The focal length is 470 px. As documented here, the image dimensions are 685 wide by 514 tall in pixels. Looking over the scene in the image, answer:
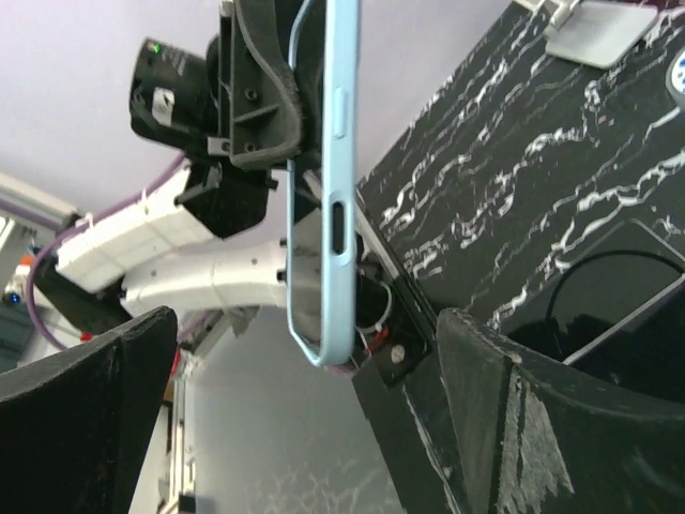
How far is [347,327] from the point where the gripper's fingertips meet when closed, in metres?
0.023

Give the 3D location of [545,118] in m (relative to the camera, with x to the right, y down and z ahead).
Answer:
(0.223, -0.152, 0.515)

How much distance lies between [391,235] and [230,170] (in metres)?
0.318

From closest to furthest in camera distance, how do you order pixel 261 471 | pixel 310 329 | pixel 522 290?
pixel 310 329 < pixel 522 290 < pixel 261 471

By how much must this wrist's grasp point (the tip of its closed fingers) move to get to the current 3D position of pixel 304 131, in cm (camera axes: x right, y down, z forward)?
(-0.4, -7.3, 5.1)

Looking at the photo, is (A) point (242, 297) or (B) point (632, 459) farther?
(A) point (242, 297)

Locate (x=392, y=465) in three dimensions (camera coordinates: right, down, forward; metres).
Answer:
(0.050, 0.210, 0.465)

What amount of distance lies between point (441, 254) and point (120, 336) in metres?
0.468

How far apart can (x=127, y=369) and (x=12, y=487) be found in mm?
42

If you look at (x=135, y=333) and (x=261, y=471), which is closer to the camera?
(x=135, y=333)

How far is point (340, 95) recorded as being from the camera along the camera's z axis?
0.537 feet

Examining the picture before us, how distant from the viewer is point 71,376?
8.7cm

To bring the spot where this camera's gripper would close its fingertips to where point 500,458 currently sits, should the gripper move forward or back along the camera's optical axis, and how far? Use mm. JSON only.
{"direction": "back", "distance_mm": 52}

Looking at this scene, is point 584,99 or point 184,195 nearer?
point 184,195

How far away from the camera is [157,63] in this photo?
0.319 m

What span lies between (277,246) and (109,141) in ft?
1.188

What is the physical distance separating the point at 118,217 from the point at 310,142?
1.035 feet

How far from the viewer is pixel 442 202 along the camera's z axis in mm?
587

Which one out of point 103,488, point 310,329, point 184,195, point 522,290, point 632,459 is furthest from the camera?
point 522,290

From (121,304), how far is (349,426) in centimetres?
30.2

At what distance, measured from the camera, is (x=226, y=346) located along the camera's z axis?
0.892 meters

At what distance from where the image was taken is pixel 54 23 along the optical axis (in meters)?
0.582

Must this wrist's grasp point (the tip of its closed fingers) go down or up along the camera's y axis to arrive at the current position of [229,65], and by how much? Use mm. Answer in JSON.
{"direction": "up", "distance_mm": 133}

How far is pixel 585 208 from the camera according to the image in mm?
428

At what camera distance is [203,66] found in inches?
12.94

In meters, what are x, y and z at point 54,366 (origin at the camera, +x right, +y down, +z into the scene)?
(-0.058, 0.022, 0.091)

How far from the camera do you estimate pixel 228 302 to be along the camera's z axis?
51.6 cm
